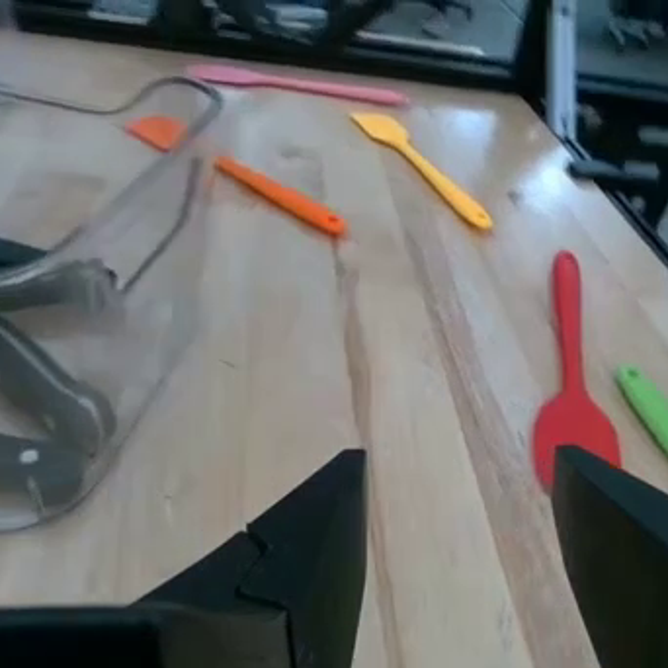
Prompt: Imagine arms parked at each side of the frame. Which arm, right or left, would need to stretch more to reach the red spatula at column 571, row 422?
Response: left

Prompt: If the image is split into two equal columns numbered 0 and 1 from the left, which holds the red spatula at column 571, row 422, column 1 or column 0?
Response: column 1

